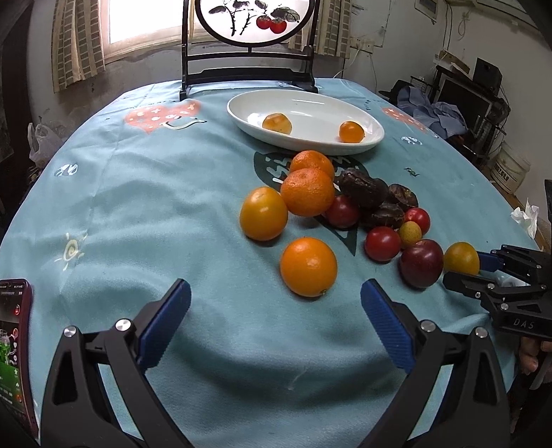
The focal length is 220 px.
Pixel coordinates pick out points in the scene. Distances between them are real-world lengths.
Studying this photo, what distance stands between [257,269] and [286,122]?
0.634ft

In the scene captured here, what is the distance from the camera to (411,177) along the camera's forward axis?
0.864 feet

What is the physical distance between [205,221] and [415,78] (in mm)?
1702

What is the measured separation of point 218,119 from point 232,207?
216 millimetres

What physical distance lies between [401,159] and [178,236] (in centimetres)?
33.3

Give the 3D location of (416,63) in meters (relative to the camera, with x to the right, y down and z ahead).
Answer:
(1.032, -1.168, 0.998)

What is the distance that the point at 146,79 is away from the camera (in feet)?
2.64

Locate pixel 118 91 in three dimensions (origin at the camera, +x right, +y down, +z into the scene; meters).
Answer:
(-0.858, -0.711, 0.777)

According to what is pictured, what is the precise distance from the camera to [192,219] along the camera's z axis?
0.18 metres

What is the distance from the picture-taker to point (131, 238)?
0.16m

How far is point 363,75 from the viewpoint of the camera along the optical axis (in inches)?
42.41

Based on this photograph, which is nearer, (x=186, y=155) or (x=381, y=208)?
(x=381, y=208)

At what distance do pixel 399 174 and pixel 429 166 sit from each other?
0.10m

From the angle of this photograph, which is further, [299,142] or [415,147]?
[415,147]

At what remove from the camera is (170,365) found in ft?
0.32

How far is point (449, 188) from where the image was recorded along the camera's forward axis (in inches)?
10.15

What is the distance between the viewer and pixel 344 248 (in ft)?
0.57

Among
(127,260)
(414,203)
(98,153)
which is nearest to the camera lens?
(127,260)

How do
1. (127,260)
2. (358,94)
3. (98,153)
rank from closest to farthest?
(127,260) < (98,153) < (358,94)

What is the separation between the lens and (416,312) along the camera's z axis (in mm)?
134

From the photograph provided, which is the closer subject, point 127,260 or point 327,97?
point 127,260

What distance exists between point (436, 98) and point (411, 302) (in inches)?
69.26

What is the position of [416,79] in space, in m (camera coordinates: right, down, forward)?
(1.000, -1.015, 1.032)
